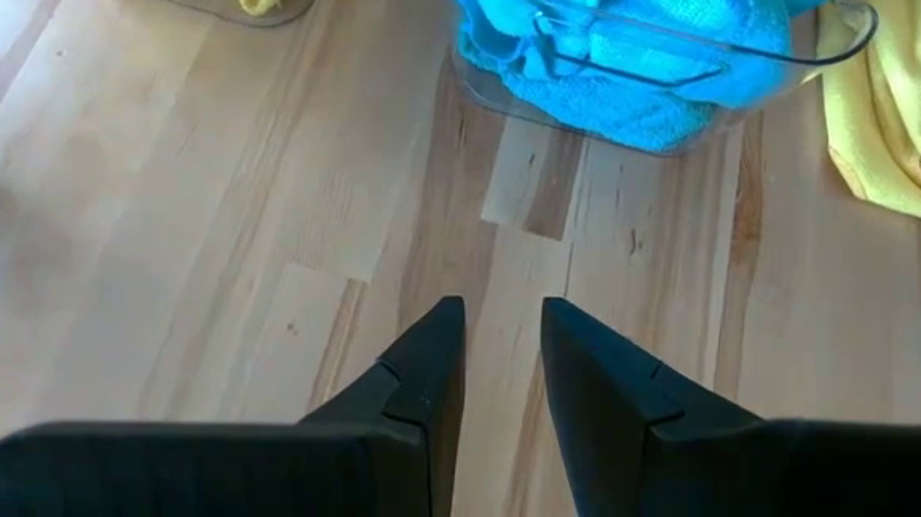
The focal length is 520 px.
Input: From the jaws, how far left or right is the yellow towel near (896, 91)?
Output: 22.1 centimetres to the right or so.
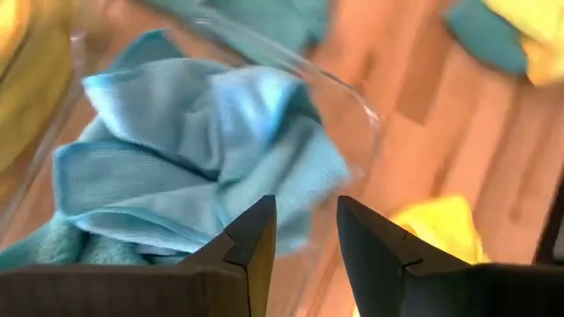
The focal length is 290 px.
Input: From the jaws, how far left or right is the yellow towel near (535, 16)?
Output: 23.0 centimetres to the right or so.
